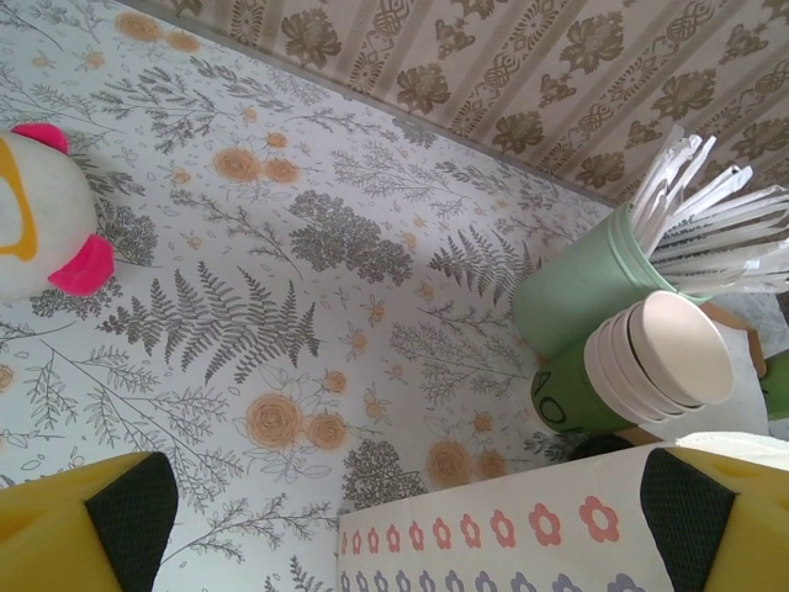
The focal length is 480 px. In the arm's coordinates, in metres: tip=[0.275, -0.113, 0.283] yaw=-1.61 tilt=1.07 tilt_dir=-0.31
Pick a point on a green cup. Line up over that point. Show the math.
Green cup: at (573, 290)
Going straight down, the gripper lands at: (220, 554)
Offset right in the image ~ 0.257 m
Offset up in the image ~ 0.211 m
Image right, in the arm's axes = (cos(yaw), sin(yaw)) = (cos(-1.61), sin(-1.61)) = (-0.039, -0.999)
Image up, in the arm's axes = (-sin(yaw), cos(yaw)) = (0.999, -0.039)
Move = offset right * image right + offset up * image up = 0.257 * (-0.039, -0.999) + 0.211 * (0.999, -0.039) = (0.201, -0.265) m
Target = tip + move = (0.275, -0.113) + (0.201, -0.265) = (0.476, -0.378) m
Length of the move = sqrt(0.201**2 + (-0.265)**2) = 0.333 m
Lined up before moving (within 0.02 m)? 0.333 >= 0.02, so no
